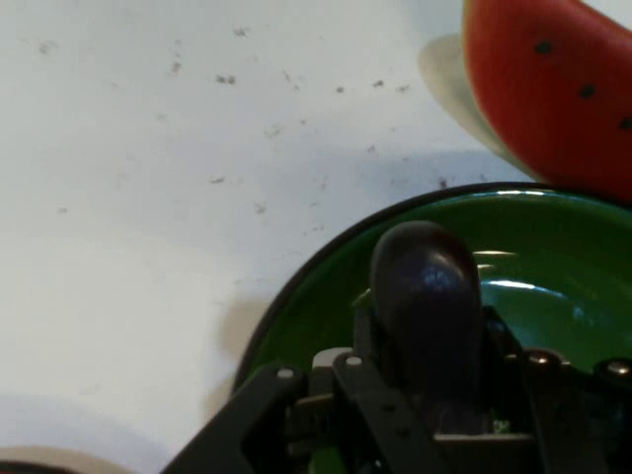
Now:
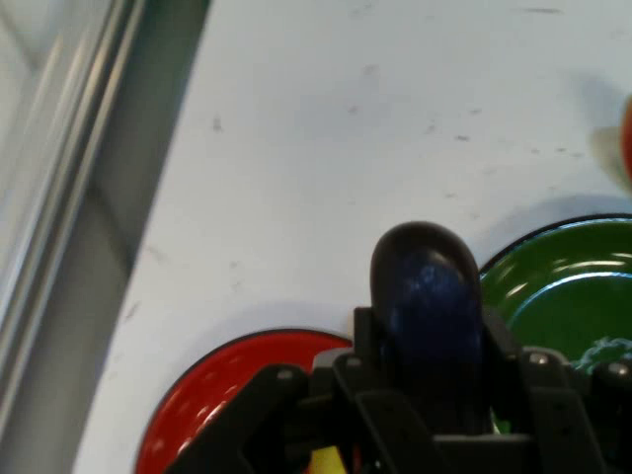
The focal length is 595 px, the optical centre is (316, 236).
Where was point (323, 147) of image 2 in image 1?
out of view
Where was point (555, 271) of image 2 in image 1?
hidden
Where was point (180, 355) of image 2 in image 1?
out of view
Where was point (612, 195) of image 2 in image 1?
[463, 148]
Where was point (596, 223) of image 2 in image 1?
[445, 203]
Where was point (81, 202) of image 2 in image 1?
out of view
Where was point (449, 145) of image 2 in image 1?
[209, 96]
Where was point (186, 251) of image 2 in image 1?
out of view
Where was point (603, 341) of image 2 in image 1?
hidden
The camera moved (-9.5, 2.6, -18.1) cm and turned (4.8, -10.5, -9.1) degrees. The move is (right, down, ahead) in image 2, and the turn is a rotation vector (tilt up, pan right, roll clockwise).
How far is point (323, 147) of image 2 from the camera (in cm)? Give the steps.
In image 1: out of view, so can't triangulate
Depth ≈ 50.6 cm
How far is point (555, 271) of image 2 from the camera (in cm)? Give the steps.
In image 1: hidden, so can't triangulate
Depth ≈ 42.5 cm
